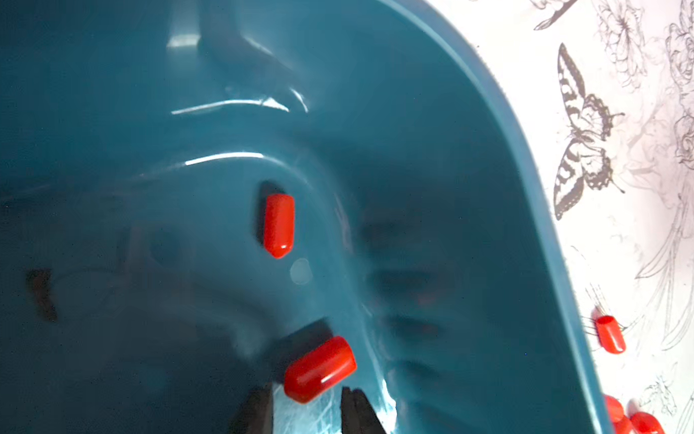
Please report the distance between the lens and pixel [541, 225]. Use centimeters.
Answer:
about 7.5 cm
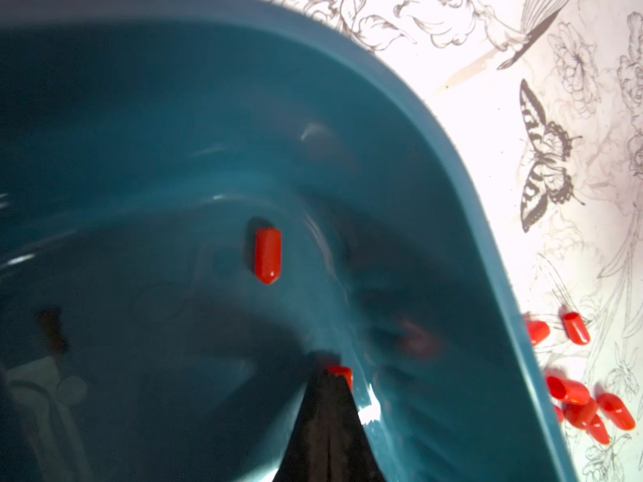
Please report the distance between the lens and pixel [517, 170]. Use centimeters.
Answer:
about 16.1 cm
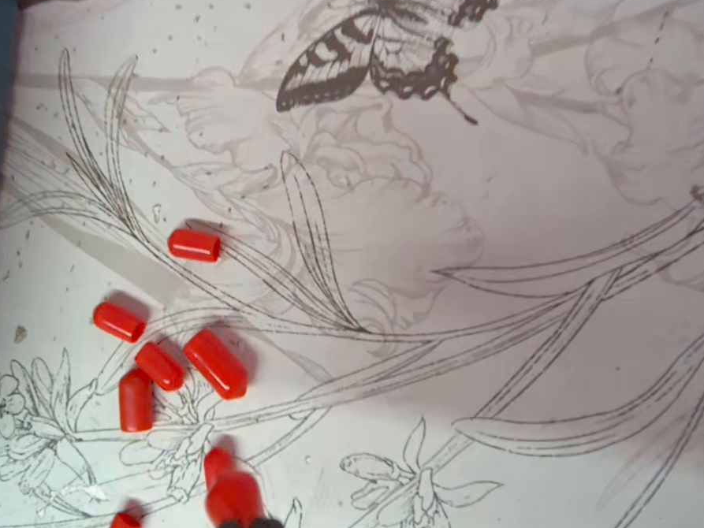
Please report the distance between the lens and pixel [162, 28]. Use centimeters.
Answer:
about 19.1 cm
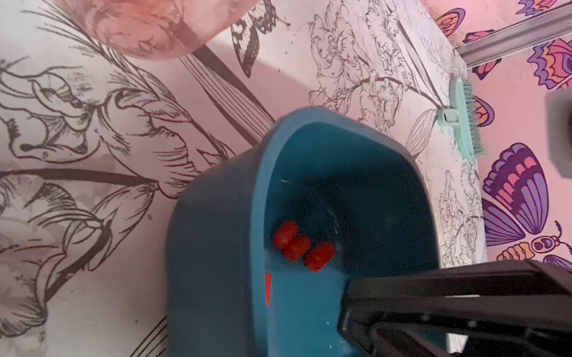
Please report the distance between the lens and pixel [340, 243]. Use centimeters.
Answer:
about 23.9 cm
